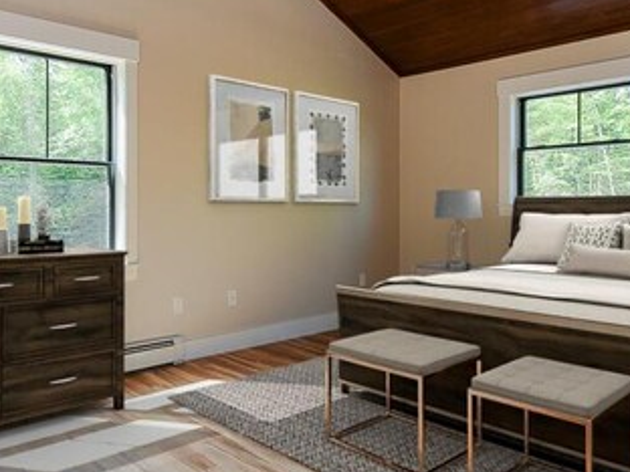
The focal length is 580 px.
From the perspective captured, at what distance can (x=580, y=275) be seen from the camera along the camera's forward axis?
3.85 m

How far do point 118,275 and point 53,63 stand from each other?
1462mm

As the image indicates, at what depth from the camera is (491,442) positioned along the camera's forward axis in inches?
119

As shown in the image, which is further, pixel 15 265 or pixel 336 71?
pixel 336 71

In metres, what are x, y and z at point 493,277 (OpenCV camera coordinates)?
(0.99, 0.23, 3.69)

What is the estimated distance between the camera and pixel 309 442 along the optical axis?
9.28 feet

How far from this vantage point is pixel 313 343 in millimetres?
4835

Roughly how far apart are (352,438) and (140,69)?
2625 mm

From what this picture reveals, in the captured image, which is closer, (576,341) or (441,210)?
(576,341)

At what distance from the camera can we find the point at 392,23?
211 inches

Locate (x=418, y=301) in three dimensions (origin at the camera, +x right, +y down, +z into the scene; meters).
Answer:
(0.50, 0.34, 3.21)

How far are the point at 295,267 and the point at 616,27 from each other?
3.02m

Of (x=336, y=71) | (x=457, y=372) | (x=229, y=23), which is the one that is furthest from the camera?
(x=336, y=71)

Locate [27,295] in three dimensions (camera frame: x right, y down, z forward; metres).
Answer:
(-1.41, 0.30, 2.62)

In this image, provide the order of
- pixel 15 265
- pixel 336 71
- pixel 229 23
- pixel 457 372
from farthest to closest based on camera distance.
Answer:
pixel 336 71 → pixel 229 23 → pixel 457 372 → pixel 15 265

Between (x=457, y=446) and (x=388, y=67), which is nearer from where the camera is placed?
(x=457, y=446)

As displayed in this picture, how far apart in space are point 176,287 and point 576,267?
2511 mm

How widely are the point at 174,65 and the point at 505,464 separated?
308 centimetres

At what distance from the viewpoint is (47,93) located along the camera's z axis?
3342mm

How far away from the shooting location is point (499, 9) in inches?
194

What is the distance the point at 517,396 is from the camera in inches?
89.9

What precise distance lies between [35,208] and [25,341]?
3.22ft

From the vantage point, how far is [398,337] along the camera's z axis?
2.95 m
